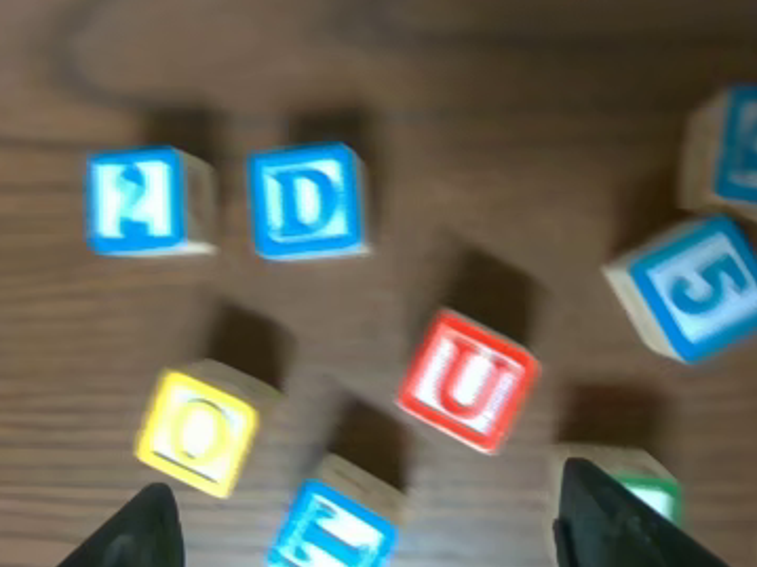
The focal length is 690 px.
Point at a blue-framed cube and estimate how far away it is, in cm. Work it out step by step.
Location: (306, 180)
Opposite edges: (303, 145), (313, 258)
Size in pixels = √((313 - 303)² + (258 - 145)²) = 113 px
Real size ≈ 3.3 cm
Depth = focal length · real size / size in pixels = 690 · 3.3 / 113 = 20.2 cm
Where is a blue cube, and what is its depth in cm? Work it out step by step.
Location: (148, 182)
Opposite edges: (150, 148), (150, 256)
Size in pixels = 256 - 148 = 108 px
Real size ≈ 3.2 cm
Depth = focal length · real size / size in pixels = 690 · 3.2 / 108 = 20.4 cm
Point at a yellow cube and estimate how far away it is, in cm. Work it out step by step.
Location: (209, 401)
Opposite edges: (153, 398), (250, 445)
Size in pixels = √((250 - 153)² + (445 - 398)²) = 108 px
Real size ≈ 3.2 cm
Depth = focal length · real size / size in pixels = 690 · 3.2 / 108 = 20.4 cm
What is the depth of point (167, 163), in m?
0.202
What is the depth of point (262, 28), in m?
0.230
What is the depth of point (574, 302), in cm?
21.4
